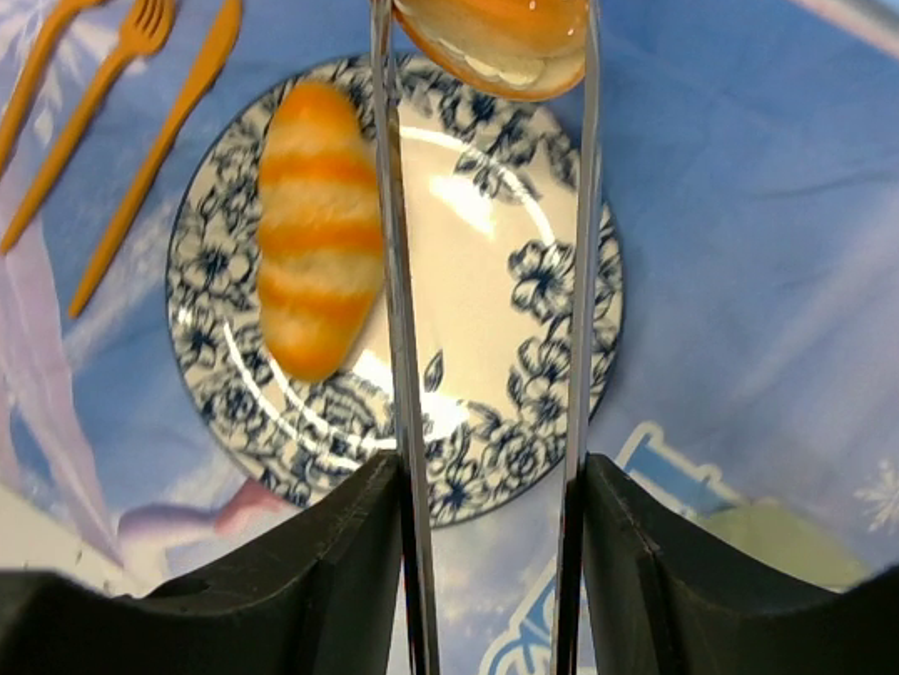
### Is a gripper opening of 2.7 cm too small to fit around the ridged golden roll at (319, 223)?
yes

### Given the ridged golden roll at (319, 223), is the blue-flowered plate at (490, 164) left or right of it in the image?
right

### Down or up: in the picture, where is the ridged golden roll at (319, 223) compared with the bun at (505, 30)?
down

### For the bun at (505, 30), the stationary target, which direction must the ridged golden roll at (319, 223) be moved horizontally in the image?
right

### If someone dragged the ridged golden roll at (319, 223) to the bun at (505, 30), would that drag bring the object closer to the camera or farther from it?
closer

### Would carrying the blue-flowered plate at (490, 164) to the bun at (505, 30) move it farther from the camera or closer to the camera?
closer

